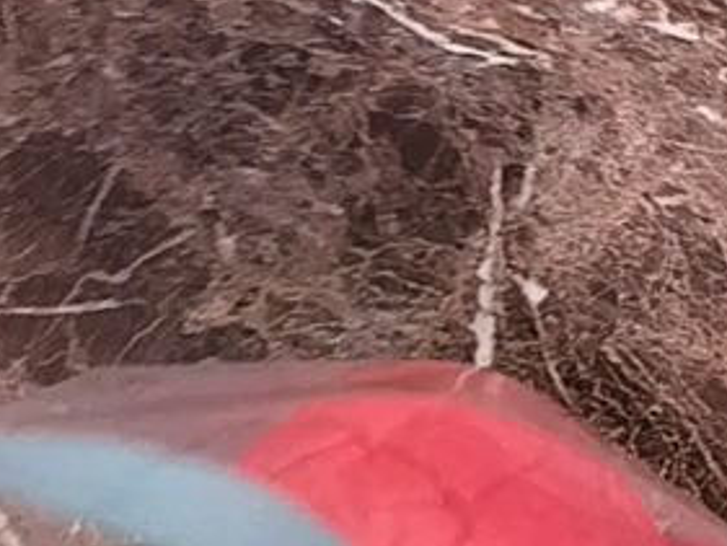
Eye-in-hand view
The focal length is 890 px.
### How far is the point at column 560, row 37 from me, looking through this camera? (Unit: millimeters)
312 mm

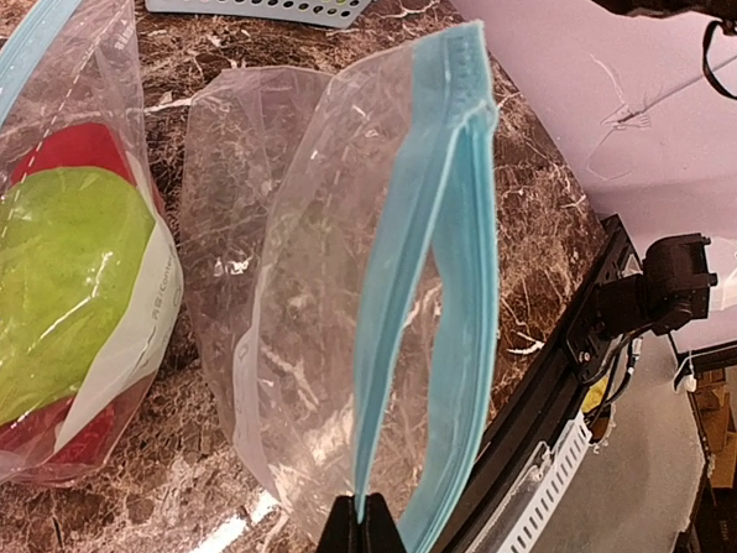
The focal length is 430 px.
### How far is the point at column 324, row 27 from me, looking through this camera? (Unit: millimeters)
354 mm

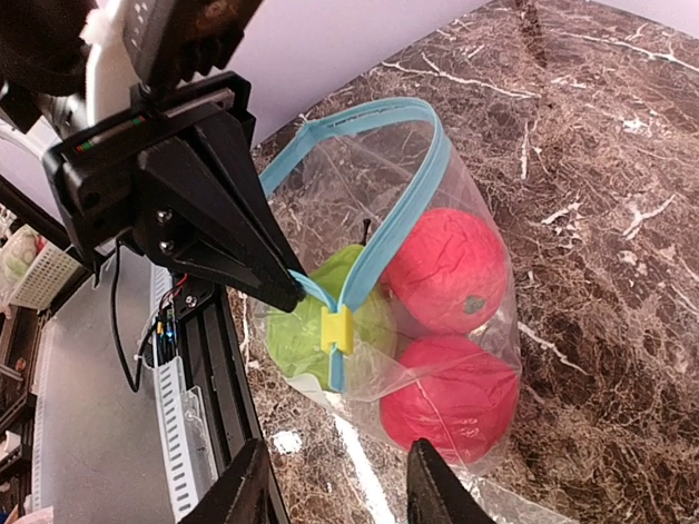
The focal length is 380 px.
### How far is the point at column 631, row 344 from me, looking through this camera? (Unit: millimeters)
209 mm

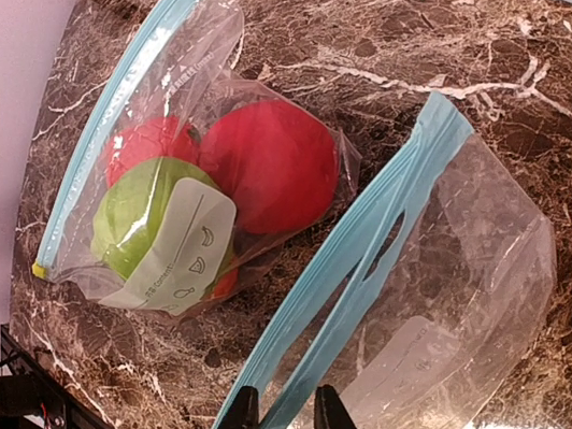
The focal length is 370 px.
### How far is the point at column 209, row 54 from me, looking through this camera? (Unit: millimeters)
133 mm

